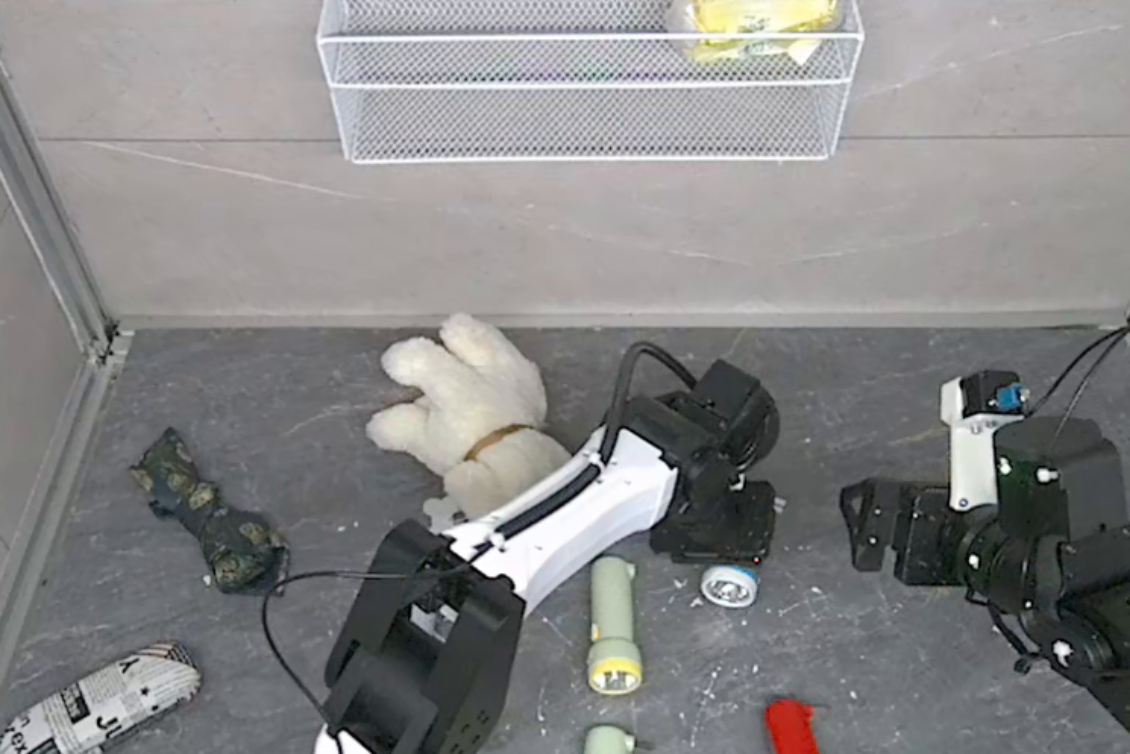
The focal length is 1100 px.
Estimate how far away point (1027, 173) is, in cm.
111.6
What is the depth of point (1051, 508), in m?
0.620
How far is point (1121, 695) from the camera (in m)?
0.577
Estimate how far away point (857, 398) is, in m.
1.167
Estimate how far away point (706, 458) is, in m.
0.770
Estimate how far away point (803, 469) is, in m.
1.107
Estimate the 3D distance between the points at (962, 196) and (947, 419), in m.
0.475
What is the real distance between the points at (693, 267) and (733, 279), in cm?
5.4
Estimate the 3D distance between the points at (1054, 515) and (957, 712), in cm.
38.6
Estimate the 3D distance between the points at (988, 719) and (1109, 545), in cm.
37.5
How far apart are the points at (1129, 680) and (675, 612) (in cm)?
48.2
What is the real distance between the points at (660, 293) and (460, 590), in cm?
65.9
